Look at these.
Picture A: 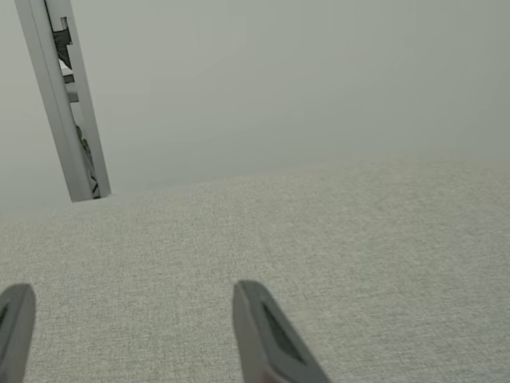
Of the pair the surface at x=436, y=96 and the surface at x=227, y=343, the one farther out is the surface at x=436, y=96.
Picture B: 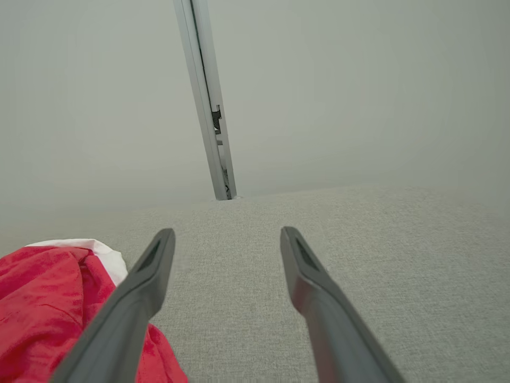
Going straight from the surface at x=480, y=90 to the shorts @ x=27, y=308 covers 927 mm.
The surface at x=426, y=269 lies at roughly 274 mm from the camera.
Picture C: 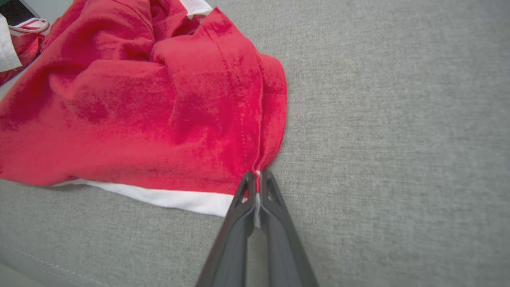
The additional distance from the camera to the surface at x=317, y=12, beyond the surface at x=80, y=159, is 21 mm.
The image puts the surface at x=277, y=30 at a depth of 139 mm.
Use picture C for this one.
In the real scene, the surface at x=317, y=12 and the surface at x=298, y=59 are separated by 48 mm, point to point.
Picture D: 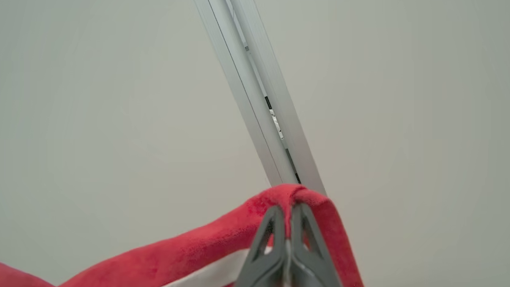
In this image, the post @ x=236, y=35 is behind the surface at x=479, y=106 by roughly 100 mm.
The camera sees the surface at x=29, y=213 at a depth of 611 mm.
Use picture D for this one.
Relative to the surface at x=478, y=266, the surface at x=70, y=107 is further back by 190 mm.
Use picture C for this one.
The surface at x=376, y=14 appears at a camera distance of 122 mm.
